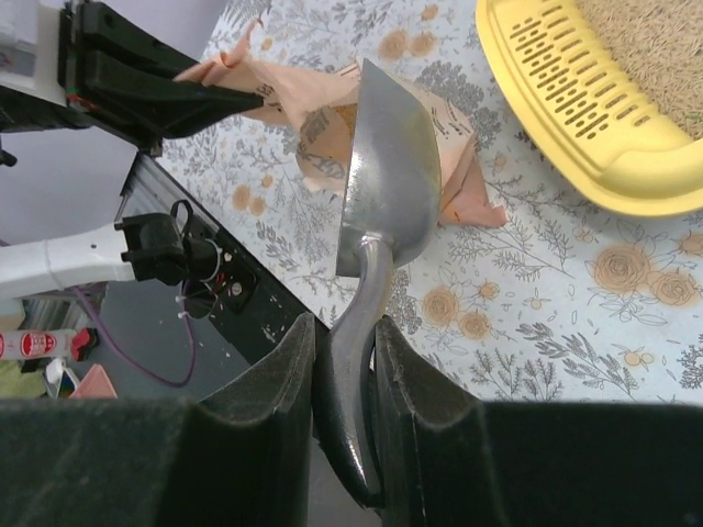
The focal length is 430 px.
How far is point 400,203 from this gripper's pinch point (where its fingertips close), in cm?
5.2

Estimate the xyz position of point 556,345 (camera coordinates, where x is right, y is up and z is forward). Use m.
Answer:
(0.190, -0.072, 0.399)

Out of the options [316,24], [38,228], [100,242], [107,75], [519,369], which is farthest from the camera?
[38,228]

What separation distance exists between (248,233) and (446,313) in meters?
0.33

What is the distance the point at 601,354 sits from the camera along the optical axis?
0.38 m

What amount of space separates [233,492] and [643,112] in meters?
0.36

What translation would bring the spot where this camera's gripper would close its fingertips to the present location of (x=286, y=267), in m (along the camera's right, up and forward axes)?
(-0.089, 0.020, 0.444)

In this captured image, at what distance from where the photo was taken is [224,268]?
2.139ft

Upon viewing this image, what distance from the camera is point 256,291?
2.045 feet

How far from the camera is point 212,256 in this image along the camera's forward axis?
0.64 m

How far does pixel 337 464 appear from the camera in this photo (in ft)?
0.35

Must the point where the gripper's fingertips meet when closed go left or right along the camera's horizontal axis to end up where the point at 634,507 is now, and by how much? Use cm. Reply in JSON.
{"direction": "right", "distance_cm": 2.1}

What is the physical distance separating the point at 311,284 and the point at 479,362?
23.5 cm

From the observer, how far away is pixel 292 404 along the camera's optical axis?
81mm

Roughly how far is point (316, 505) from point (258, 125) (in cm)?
53.3

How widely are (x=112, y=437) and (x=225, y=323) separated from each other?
64.6 centimetres

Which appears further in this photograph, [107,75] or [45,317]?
[45,317]

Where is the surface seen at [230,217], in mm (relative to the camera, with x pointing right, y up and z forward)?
(-188, 78, 666)

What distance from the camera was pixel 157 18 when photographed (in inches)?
28.45

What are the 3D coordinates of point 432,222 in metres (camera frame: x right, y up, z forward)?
(0.033, 0.019, 0.175)

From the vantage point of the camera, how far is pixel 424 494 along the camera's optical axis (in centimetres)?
6.2

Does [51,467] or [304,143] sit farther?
[304,143]

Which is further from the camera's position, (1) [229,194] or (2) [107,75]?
(1) [229,194]

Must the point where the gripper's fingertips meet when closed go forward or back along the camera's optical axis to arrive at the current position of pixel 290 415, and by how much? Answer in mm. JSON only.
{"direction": "back", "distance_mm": 70}

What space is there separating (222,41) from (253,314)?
471mm

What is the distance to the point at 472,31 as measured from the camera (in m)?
0.47

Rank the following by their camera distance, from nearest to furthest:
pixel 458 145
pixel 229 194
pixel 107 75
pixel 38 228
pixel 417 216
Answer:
pixel 417 216, pixel 107 75, pixel 458 145, pixel 229 194, pixel 38 228
